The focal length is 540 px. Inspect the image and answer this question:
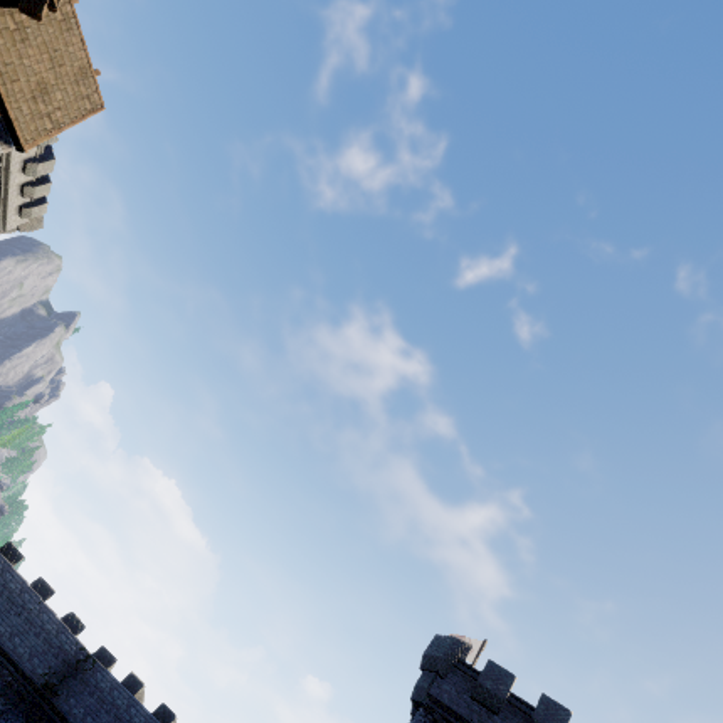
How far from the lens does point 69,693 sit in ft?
89.6

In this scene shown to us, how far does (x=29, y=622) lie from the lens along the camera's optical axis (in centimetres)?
2808

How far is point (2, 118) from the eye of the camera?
36.8 feet

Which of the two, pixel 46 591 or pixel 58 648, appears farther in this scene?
pixel 46 591

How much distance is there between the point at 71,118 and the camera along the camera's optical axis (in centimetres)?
1308

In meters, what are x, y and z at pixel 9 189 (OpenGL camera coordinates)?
(-23.22, 11.24, -36.98)

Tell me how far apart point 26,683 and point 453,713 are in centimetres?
2171

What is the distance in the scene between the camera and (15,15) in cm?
1129

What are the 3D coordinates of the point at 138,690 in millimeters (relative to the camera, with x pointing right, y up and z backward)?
(-13133, -19619, -31284)

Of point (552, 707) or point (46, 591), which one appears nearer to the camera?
point (552, 707)

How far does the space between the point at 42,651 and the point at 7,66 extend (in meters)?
28.7

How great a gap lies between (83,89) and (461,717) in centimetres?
2611

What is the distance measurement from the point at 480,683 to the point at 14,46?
2665cm

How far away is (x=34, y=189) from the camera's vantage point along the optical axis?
37970mm

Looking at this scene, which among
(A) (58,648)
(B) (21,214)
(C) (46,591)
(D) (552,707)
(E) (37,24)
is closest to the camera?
(E) (37,24)

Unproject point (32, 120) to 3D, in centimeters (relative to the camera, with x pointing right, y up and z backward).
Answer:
(-683, 498, -1173)

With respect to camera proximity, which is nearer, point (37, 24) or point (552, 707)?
point (37, 24)

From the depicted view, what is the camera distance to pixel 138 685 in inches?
1240

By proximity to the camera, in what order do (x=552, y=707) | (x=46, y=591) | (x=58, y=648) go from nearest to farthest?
(x=552, y=707) → (x=58, y=648) → (x=46, y=591)

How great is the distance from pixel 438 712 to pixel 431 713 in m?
0.48

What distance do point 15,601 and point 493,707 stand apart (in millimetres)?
24640

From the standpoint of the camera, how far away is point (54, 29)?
12528 mm

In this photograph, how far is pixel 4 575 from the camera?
28.3m
